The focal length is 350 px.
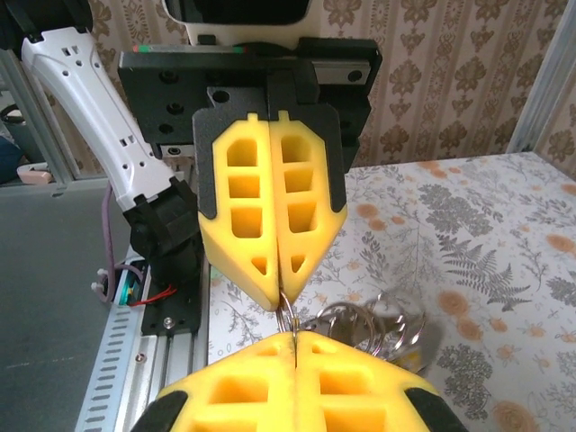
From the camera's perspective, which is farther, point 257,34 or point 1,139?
point 1,139

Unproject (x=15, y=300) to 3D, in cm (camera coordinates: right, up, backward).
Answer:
(-38.0, -11.7, -48.0)

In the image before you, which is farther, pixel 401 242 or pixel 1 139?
pixel 1 139

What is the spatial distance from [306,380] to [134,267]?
0.515 meters

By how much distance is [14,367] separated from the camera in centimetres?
40.4

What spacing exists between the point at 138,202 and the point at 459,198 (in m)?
0.545

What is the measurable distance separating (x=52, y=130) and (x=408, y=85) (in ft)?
2.286

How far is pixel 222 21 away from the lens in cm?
12.7

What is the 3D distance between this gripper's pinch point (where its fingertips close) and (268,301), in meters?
0.024

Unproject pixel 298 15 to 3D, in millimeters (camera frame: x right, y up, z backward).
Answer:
(3, 71, -125)

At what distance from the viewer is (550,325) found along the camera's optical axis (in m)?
0.436

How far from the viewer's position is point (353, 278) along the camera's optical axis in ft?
1.646

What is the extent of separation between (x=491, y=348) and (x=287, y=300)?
40.3cm

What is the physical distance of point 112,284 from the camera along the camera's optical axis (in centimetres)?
43.8

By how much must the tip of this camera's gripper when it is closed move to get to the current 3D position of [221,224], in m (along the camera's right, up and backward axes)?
(-0.023, 0.033, -0.021)

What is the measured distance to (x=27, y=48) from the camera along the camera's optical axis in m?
0.348

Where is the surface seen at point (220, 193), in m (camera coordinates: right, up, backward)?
(-0.023, 0.007, -0.115)

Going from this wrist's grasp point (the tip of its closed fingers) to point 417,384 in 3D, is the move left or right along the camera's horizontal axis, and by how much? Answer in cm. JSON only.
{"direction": "right", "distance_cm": 2.2}

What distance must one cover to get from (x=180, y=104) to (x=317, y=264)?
0.267ft

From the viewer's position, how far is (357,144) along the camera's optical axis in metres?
0.176

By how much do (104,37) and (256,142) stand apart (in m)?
0.610

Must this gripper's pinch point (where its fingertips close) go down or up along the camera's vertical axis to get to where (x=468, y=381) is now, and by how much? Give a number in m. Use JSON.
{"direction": "down", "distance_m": 0.147}

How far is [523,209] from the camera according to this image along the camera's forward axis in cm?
61.8

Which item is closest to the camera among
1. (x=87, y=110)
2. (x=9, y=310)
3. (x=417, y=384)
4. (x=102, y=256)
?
(x=417, y=384)

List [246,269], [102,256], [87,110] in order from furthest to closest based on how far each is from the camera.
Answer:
[102,256]
[87,110]
[246,269]

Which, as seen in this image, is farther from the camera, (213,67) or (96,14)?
(96,14)

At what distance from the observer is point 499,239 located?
55.7 centimetres
